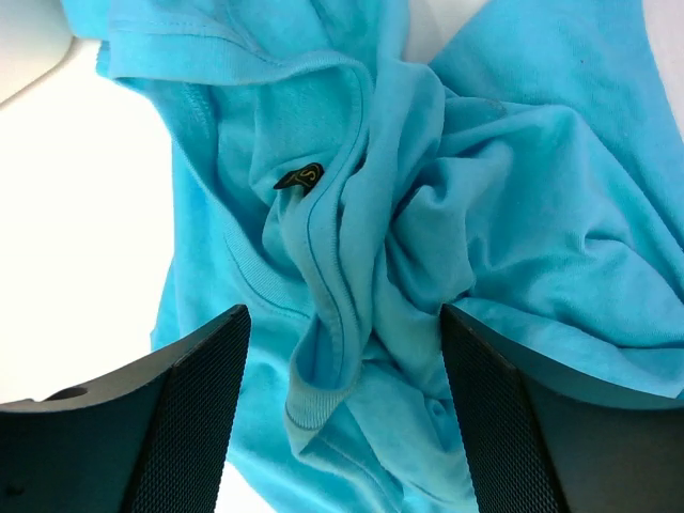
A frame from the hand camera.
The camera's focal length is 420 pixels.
[request] What's the camera depth reading for point column 208, row 131, in inches? Answer in a sentence.
[reply] The distance from the camera to point column 208, row 131 is 7.0 inches.
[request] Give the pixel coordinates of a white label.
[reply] I don't see a white label.
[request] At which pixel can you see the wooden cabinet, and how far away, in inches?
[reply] I can't tell, because I don't see any wooden cabinet.
[request] quick q: point column 214, row 121 under 5 inches from the cam? Write 1 for yes and 0 for no.
[reply] 0
